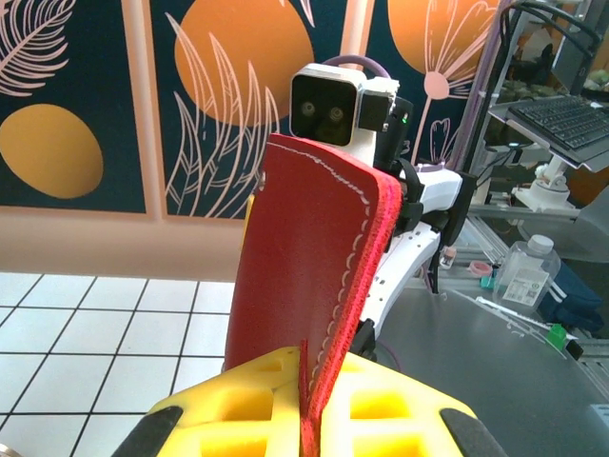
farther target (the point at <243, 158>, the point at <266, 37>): The point at <243, 158>
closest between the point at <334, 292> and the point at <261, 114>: The point at <334, 292>
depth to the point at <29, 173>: 28 inches
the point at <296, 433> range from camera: 2 inches
